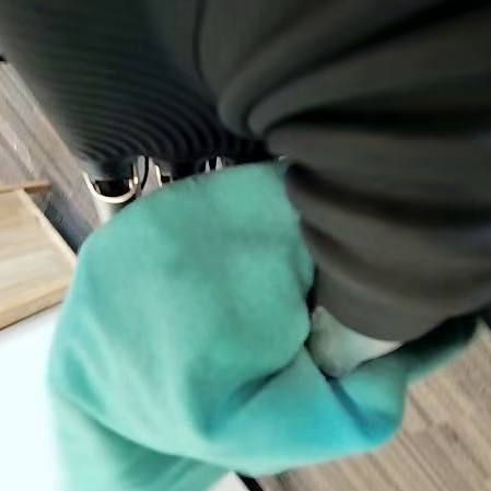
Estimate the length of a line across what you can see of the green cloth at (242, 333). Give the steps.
Actual size ≈ 8.4 cm
Edges: (185, 181), (292, 467)
Apparent size = √((292 - 185)² + (467 - 181)²) = 305 px
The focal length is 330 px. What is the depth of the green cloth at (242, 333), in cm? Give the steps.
Depth = focal length × actual size / apparent size = 330 × 8.4 / 305 = 9.1 cm
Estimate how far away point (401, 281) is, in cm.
6.4
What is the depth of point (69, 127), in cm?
8.3
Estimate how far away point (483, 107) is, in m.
0.042
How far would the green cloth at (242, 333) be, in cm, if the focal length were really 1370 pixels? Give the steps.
Depth = focal length × actual size / apparent size = 1370 × 8.4 / 305 = 37.7 cm
